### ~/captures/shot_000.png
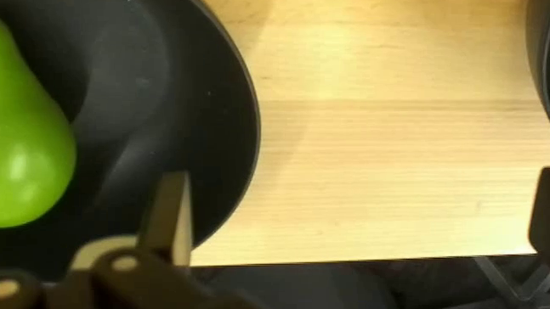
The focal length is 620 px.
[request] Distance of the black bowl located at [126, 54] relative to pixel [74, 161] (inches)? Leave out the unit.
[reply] 2.2
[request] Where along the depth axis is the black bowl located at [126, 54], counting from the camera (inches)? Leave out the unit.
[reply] 11.4
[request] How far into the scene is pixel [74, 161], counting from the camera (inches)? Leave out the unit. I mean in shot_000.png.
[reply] 11.6
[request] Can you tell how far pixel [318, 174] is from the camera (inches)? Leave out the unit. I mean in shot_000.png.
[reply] 14.0
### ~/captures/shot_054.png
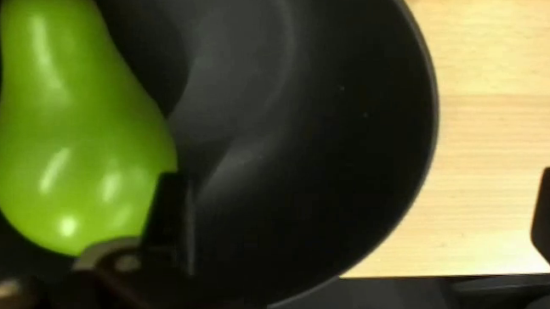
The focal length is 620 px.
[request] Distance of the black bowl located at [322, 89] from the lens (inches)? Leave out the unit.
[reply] 8.8
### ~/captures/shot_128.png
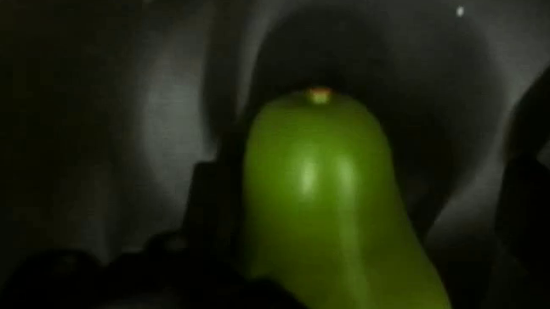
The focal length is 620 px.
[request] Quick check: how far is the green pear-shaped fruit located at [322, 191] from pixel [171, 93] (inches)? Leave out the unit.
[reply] 1.7
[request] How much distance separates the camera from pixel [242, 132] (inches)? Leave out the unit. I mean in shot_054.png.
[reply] 9.7
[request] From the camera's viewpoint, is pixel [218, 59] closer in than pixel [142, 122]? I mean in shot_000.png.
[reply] yes
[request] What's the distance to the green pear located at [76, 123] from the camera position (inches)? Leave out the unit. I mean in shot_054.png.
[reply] 7.6
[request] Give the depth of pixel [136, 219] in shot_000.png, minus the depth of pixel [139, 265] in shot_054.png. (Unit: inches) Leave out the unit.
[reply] 8.2
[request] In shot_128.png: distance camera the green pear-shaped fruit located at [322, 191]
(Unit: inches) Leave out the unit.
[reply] 5.3
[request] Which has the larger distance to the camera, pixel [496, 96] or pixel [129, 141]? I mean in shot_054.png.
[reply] pixel [496, 96]
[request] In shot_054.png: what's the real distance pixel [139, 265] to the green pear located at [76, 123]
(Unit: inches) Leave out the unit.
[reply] 3.8
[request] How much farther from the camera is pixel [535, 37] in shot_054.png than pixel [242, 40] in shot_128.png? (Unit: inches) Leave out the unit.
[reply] 3.2
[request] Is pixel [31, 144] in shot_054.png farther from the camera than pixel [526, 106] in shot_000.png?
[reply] no
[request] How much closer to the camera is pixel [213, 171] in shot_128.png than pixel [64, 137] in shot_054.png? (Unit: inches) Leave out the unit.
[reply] 1.8
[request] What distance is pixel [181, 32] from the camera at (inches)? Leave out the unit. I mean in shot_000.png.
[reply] 10.9
